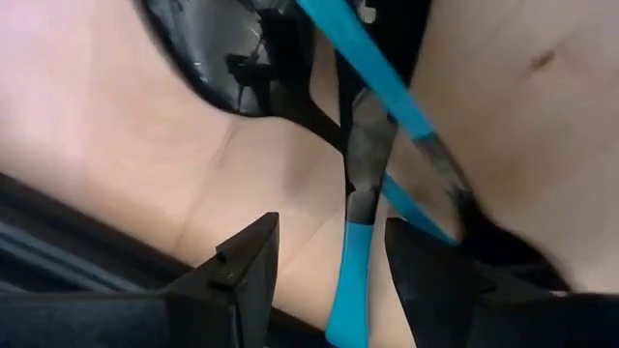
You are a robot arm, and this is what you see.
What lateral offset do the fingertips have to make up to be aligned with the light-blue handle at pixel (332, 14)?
Left by 0.2 inches.

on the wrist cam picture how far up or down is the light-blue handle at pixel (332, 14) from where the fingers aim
Up by 2.6 inches.

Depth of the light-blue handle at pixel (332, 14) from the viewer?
2.9 inches.

